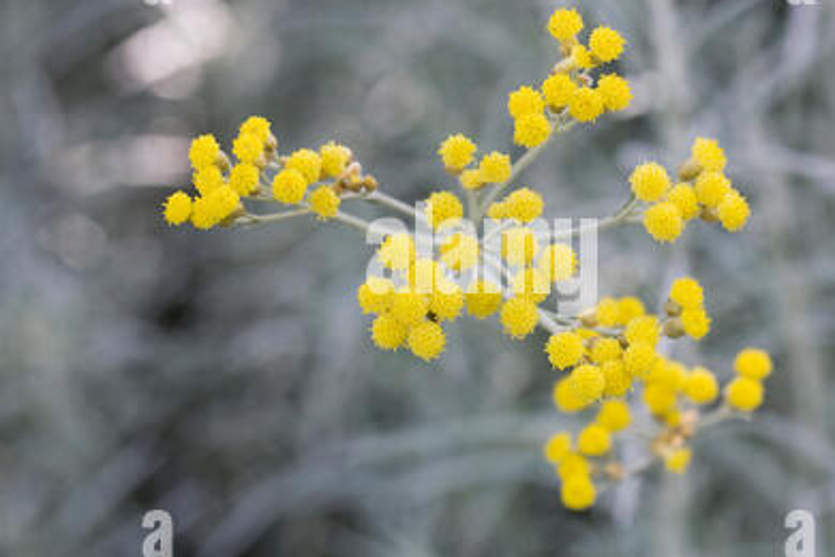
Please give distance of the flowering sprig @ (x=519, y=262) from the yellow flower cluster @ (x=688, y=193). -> 0.021 meters
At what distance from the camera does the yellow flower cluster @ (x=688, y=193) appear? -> 0.159 meters
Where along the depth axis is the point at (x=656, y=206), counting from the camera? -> 0.158 meters
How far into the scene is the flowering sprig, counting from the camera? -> 0.153 meters
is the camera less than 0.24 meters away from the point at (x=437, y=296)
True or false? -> True
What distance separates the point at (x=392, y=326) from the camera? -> 0.154 meters
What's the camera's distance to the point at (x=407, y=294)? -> 0.150 meters
